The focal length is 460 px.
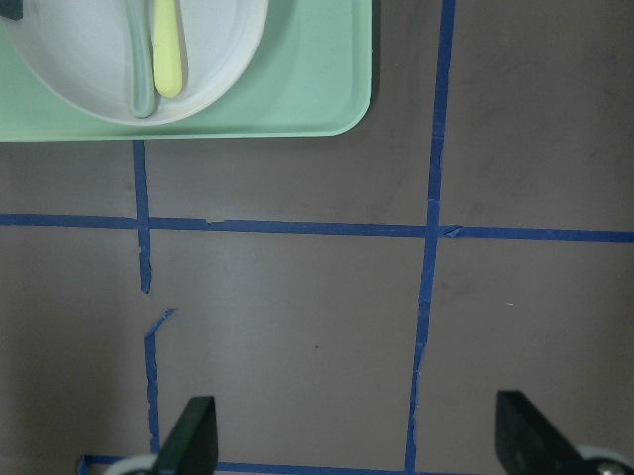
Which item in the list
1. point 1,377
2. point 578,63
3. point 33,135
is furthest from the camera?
point 1,377

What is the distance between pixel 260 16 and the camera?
0.343 metres

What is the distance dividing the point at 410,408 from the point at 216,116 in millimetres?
305

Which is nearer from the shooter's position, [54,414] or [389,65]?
[389,65]

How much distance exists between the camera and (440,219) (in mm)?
378

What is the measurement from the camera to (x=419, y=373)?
410mm

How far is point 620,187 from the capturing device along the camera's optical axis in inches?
14.40

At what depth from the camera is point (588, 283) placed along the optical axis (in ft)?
1.264

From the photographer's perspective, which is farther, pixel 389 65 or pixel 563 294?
pixel 563 294

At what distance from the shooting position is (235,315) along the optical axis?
40.4cm

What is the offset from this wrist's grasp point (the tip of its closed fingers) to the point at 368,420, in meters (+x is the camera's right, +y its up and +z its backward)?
(0.034, -0.109, -0.263)

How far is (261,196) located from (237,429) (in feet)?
0.729

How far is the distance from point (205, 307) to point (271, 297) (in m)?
0.060

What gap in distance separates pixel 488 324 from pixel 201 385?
0.861 ft

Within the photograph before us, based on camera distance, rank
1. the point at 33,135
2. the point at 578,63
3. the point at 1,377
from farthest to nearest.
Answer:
the point at 1,377, the point at 33,135, the point at 578,63

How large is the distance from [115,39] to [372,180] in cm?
22.8

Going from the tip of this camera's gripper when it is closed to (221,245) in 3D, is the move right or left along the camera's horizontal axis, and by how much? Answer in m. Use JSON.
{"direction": "left", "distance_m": 0.094}

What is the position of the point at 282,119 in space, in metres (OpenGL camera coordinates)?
(-0.028, 0.094, -0.361)

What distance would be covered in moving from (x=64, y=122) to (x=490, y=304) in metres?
0.383

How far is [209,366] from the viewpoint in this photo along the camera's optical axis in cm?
41.7

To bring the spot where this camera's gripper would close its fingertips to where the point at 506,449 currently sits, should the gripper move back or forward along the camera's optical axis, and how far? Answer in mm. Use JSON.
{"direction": "back", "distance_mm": 22}

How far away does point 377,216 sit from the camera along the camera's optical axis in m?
0.379

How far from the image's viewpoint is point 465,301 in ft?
1.289

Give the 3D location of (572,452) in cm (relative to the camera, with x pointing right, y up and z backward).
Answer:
(6.2, -5.2, -11.1)

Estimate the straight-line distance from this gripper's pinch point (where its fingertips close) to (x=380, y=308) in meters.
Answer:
0.241

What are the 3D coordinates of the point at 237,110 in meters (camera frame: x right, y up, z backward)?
(-0.064, 0.101, -0.361)

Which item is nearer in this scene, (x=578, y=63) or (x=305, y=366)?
(x=578, y=63)
